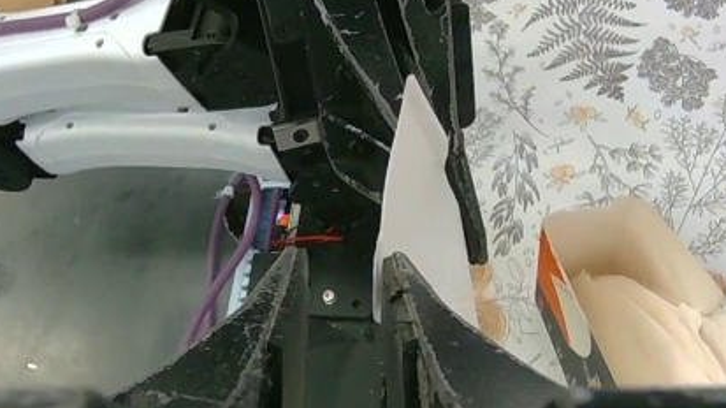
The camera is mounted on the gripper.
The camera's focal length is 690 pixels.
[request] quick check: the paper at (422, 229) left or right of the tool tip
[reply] Should be right.
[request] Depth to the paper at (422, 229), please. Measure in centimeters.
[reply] It's 18.0 centimetres away.
